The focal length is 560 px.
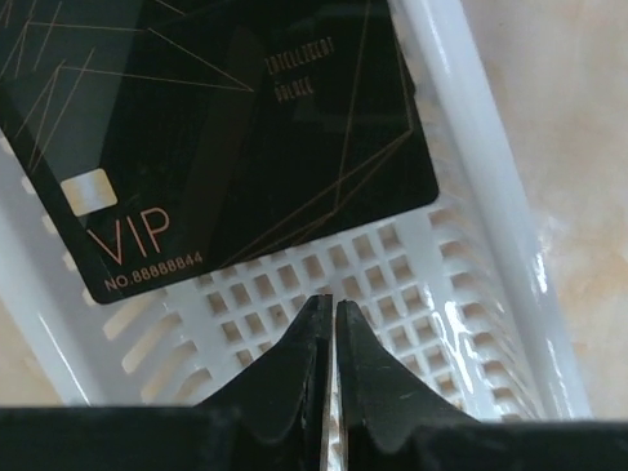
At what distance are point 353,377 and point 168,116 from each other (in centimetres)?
7.1

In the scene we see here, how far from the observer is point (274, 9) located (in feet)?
0.405

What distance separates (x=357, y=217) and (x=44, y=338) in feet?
0.248

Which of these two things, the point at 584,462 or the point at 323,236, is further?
the point at 323,236

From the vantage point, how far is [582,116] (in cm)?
14.4

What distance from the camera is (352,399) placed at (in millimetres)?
81

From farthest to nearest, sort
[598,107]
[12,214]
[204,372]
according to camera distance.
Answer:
[204,372] > [598,107] > [12,214]

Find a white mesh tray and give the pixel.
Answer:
(497, 191)

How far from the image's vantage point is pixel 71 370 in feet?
0.407

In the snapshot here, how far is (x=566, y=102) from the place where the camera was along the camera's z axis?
143 millimetres

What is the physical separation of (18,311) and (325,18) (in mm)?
92

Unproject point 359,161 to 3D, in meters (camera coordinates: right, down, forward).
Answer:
(0.011, -0.017, 0.133)

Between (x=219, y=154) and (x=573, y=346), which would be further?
(x=573, y=346)

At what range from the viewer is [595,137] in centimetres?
14.5

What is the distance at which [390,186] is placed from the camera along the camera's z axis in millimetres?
135

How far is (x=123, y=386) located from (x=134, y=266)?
0.034 meters

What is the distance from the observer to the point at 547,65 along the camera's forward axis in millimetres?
141

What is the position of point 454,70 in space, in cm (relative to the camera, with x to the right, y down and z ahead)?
(2.8, -3.3, 11.1)
